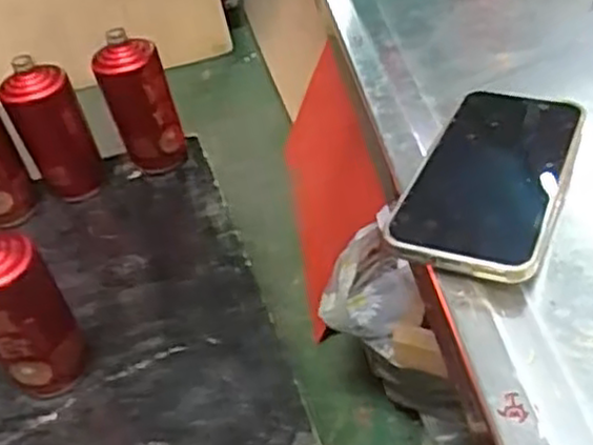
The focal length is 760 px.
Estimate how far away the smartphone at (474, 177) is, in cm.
41.0
